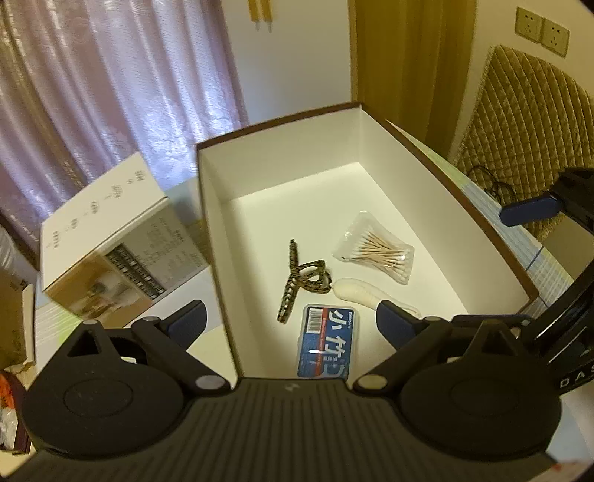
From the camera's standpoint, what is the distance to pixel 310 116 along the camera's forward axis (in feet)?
1.178

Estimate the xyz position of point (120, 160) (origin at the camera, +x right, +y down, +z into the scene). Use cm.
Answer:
(-80.9, -35.7, 109.4)

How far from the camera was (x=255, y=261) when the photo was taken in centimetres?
35.6

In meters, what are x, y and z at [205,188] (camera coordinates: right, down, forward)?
(-0.102, -0.057, 0.314)

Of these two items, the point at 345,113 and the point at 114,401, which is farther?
the point at 345,113

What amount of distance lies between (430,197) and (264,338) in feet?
0.810

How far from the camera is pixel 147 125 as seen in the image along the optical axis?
1090 millimetres

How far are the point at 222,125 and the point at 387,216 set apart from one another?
3.821 ft

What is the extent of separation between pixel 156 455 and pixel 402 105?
2.483ft

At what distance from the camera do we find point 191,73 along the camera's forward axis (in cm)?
101.9

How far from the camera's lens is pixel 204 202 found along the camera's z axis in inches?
10.80

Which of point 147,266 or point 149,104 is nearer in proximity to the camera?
point 147,266

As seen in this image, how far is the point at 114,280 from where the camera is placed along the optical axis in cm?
26.1

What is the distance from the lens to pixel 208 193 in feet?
1.069

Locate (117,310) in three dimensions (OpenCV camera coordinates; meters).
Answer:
(-0.218, 0.092, 0.286)

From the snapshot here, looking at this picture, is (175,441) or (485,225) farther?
(485,225)

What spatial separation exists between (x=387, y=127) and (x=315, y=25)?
15.11 inches

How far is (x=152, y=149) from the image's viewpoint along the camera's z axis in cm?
119.3

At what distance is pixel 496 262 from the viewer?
0.209 m

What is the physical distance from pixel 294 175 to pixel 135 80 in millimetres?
1011

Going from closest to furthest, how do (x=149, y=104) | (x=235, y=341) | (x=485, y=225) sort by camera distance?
(x=235, y=341) < (x=485, y=225) < (x=149, y=104)

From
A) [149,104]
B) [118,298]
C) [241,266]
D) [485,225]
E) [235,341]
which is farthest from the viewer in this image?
[149,104]

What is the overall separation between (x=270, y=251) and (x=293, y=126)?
0.174 metres
